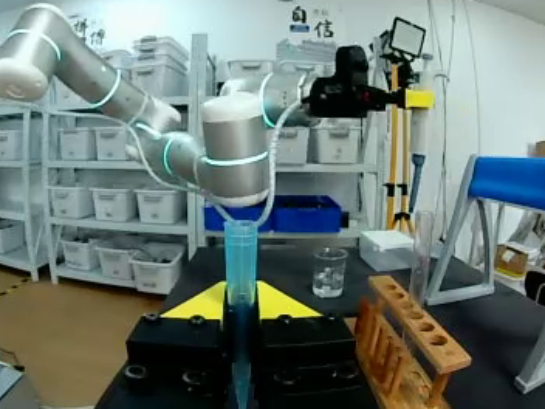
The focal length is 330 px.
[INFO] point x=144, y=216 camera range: 81.6in.
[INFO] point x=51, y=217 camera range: 78.9in.
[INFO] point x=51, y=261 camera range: 82.2in.
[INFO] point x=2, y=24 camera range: 86.7in.
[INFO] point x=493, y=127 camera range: 101.5in.
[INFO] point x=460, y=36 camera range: 95.8in.
